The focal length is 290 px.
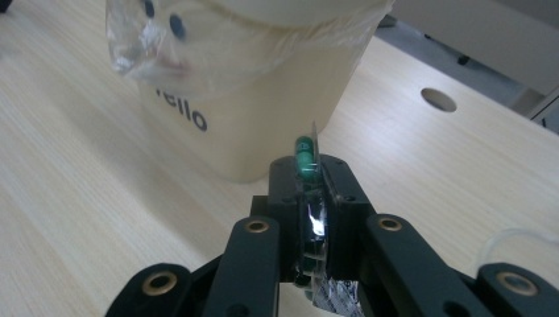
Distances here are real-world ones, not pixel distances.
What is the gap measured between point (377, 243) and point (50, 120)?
0.860 ft

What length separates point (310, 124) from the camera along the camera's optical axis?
9.05 inches

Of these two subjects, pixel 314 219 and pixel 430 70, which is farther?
pixel 430 70

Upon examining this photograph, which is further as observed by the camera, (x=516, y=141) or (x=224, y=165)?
(x=516, y=141)

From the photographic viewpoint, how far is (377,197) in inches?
9.57

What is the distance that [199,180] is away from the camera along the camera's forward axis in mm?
219

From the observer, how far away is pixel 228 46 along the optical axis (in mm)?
132

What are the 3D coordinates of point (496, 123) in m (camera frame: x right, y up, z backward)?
(0.278, 0.044, -0.363)

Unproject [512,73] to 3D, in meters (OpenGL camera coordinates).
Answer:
(1.016, 0.370, -1.239)

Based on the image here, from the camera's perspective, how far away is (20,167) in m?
0.20

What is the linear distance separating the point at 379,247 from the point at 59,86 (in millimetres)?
295

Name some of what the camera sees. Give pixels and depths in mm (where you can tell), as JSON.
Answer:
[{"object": "clear liner", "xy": [164, 45]}, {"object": "green capsule", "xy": [303, 160]}, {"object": "thin foil blister strip", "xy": [315, 221], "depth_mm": 83}]

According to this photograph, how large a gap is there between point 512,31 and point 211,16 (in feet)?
4.93

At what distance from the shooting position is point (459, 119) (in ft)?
1.15

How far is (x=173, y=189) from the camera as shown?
0.684 ft

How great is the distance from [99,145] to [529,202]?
0.39 meters

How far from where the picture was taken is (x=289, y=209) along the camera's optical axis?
0.08 meters

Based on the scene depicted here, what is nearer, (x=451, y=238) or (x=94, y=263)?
(x=94, y=263)
